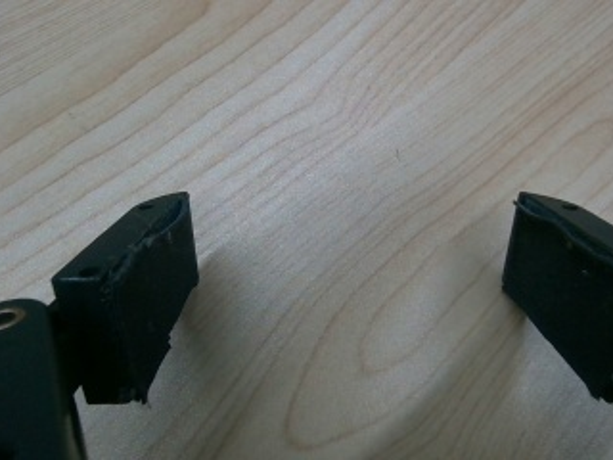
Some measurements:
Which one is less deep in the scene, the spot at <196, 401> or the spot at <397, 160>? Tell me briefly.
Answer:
I'd say the spot at <196, 401>.
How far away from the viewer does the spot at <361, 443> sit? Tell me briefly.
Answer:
That's 8.7 cm.
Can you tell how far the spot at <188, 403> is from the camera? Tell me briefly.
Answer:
It's about 9.1 cm away.
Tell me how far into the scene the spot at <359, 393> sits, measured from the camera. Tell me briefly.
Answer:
Depth: 9.1 cm.
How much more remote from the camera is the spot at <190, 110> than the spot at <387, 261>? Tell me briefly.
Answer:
I'd say 2.1 cm.
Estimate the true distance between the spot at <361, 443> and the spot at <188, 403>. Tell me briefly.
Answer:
Just about 3.8 cm.
